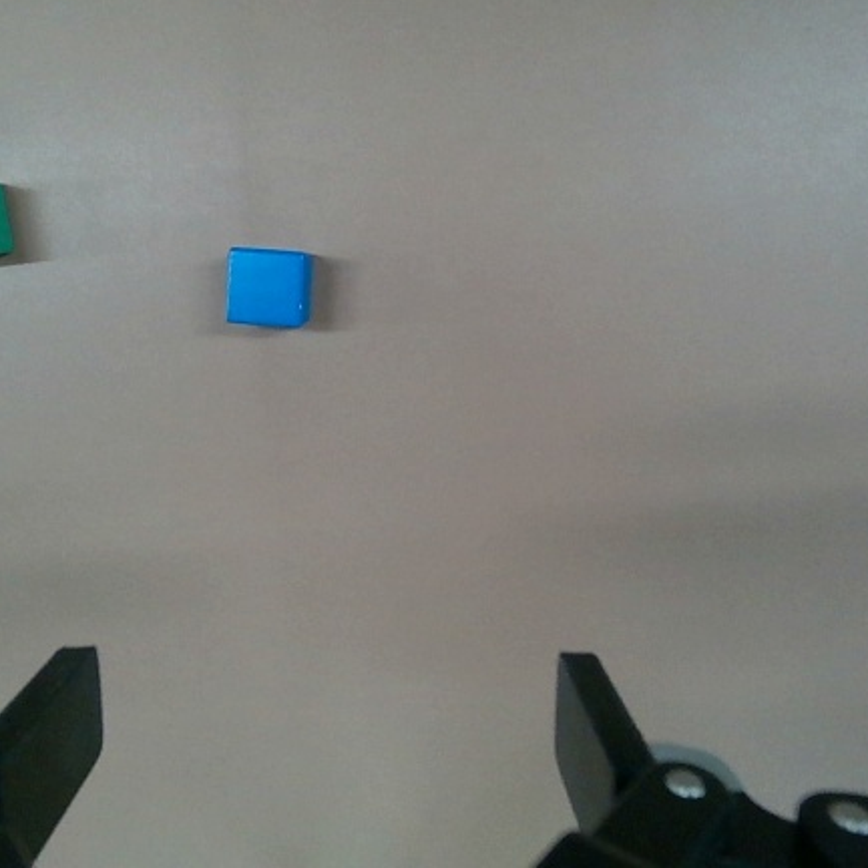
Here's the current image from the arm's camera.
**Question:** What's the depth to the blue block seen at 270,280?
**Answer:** About 50.3 cm.

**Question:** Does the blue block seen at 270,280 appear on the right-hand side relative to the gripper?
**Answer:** No

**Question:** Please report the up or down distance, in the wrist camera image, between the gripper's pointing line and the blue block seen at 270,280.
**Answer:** Should be 9.0 cm up.

